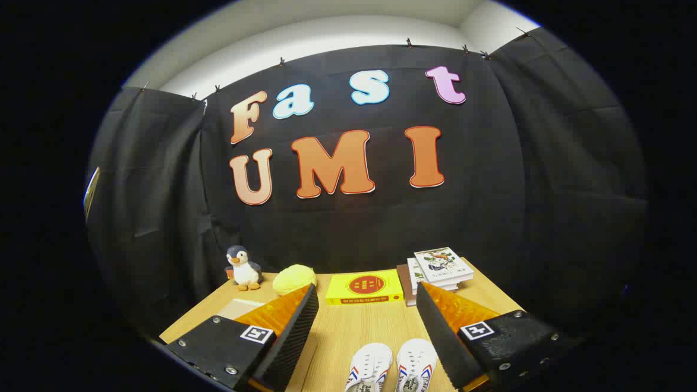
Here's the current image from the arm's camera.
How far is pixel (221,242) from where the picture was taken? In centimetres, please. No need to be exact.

98 centimetres.

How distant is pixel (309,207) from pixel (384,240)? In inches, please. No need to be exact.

15 inches.

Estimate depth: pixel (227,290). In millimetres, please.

636 millimetres.

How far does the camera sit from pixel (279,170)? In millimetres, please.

915 millimetres.

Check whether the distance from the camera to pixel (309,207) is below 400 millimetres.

Nope.

